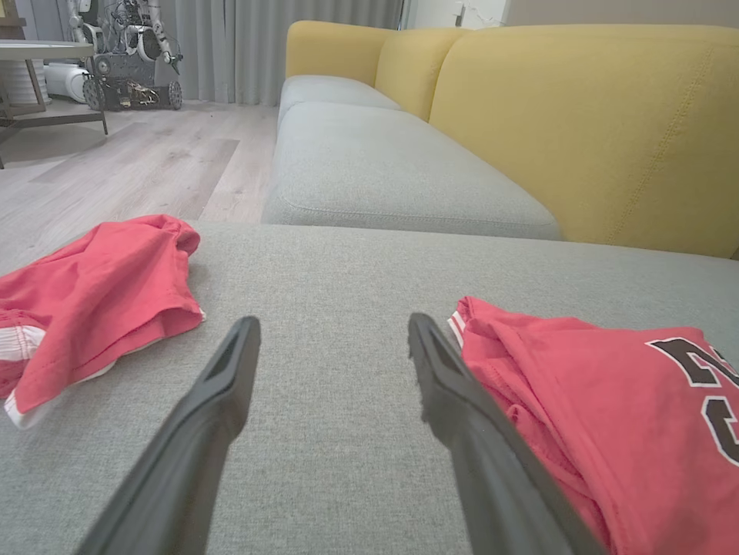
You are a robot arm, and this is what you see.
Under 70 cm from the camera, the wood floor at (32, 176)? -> No.
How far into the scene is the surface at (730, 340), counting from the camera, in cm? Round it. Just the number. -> 37
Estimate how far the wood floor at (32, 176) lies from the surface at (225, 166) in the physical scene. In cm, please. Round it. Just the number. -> 80
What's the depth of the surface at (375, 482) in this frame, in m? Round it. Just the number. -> 0.20
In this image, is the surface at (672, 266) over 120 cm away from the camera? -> No.
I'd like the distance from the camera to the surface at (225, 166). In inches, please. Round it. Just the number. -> 72
